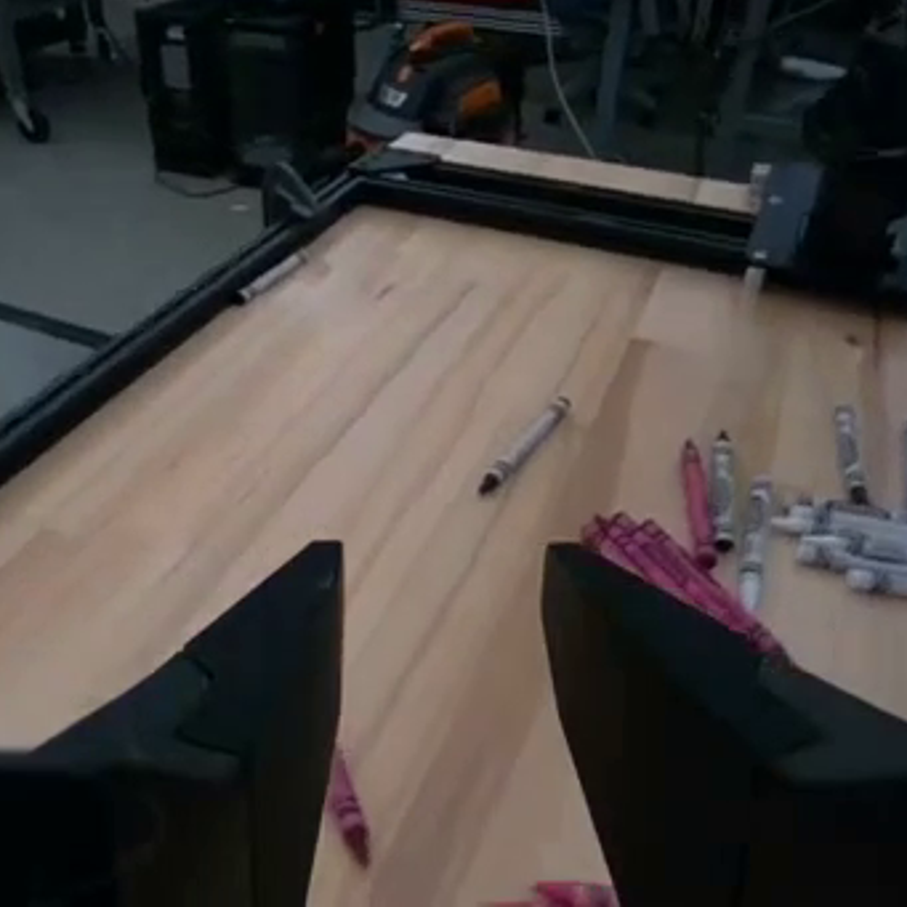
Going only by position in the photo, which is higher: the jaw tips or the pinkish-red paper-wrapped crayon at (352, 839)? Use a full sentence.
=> The jaw tips are higher in the photo.
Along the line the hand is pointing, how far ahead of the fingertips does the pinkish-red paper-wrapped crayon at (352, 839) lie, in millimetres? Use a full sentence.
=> Projected onto the approach axis, the distance from the fingertips to the pinkish-red paper-wrapped crayon at (352, 839) comes to 121 millimetres.
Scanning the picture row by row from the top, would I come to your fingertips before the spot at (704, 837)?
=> Yes.
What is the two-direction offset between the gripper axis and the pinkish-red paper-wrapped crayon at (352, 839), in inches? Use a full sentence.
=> The alignment correction needed for the pinkish-red paper-wrapped crayon at (352, 839) in the gripper frame is 0.7 inches to the left and 6.4 inches down.
